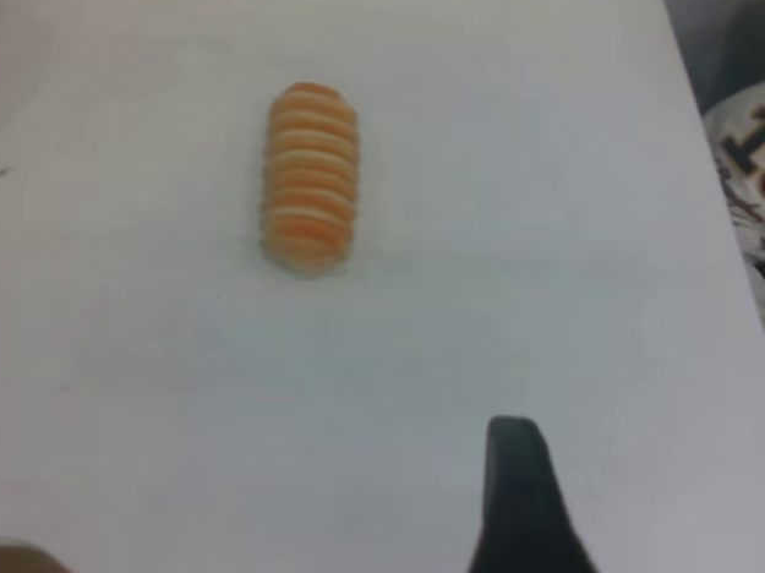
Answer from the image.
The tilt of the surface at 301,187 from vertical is 84 deg.
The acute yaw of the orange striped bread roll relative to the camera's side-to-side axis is 89 deg.
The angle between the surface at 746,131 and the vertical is 33 deg.
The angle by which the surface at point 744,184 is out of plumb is 27 deg.
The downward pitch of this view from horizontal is 59 deg.
